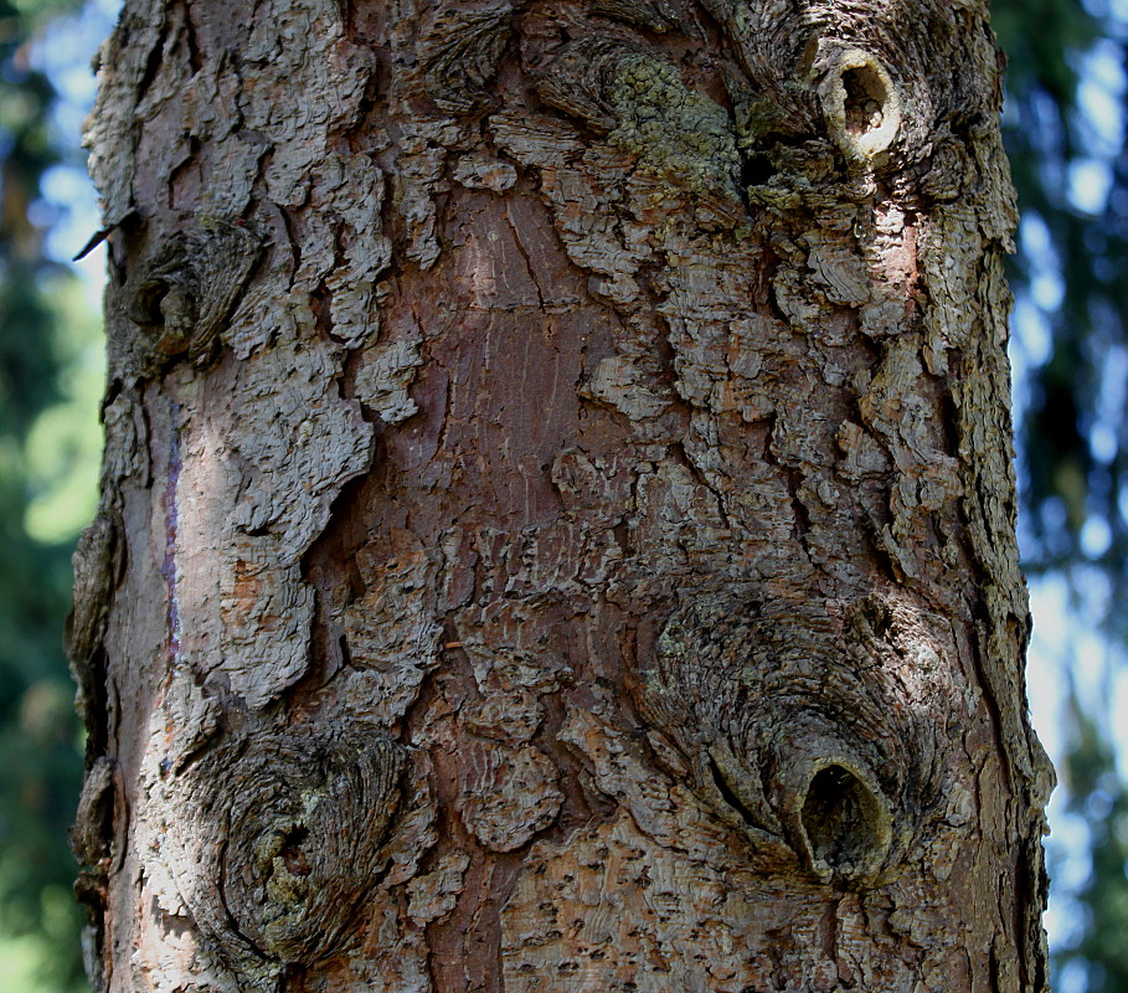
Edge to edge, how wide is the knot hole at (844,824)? ~1.3 inches
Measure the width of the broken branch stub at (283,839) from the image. ~3.3 inches
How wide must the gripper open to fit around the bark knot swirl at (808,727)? ~4.1 inches
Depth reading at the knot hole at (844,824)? ~26.2 inches
